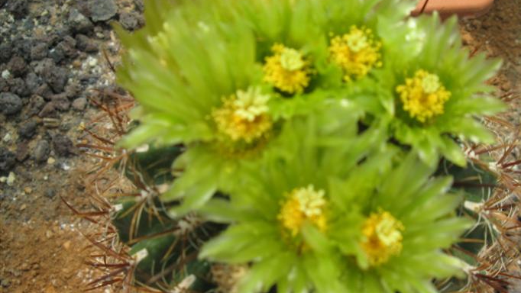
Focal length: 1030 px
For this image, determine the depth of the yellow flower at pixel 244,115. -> 10.0 in, roughly.
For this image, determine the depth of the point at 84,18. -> 17.7 in, roughly.
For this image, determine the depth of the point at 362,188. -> 10.1 in, roughly.
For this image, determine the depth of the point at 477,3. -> 17.9 in, roughly.
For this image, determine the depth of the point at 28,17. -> 17.8 in, roughly.
